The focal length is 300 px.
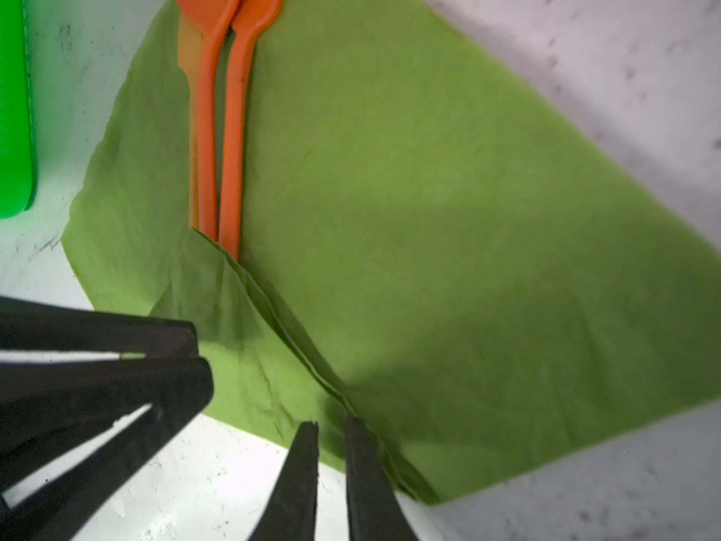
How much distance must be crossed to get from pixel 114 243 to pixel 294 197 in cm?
11.8

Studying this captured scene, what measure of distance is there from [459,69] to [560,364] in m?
0.068

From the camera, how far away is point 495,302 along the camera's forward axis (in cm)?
7.7

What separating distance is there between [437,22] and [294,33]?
4.8 centimetres

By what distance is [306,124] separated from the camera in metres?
0.095

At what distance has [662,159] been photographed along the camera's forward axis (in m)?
0.067

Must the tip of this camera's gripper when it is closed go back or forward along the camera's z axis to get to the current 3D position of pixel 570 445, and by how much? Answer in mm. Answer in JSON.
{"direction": "back", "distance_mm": 22}

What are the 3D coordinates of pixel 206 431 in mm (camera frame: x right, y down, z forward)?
(-70, 68, 133)

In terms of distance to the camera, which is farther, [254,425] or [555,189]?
[254,425]

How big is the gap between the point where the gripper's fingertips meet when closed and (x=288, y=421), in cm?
1.8

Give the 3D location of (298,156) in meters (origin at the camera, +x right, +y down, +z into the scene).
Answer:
(-0.021, -0.035, 0.097)

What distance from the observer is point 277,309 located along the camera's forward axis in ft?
0.345

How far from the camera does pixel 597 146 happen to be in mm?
70

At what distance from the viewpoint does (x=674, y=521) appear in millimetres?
70

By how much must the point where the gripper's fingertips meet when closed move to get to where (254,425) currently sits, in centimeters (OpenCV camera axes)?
(-2.9, 0.7, 1.7)

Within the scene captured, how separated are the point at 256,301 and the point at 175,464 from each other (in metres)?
0.106

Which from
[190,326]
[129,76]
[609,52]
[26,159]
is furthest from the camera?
[26,159]

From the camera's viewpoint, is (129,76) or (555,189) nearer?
(555,189)

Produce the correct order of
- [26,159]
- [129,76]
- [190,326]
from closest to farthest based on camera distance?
[190,326] → [129,76] → [26,159]

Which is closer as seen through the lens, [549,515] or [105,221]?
[549,515]

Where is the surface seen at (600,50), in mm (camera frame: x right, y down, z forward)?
(51, -44, 69)

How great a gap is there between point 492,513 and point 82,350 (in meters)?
0.117

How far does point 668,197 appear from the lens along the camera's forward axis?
6.7 centimetres

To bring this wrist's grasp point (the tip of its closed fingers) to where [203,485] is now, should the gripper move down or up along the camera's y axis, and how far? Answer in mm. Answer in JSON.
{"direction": "down", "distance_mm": 46}

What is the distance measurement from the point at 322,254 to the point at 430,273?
3.4 cm

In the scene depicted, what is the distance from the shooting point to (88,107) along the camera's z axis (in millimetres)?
162

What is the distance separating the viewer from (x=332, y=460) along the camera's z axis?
4.03 inches
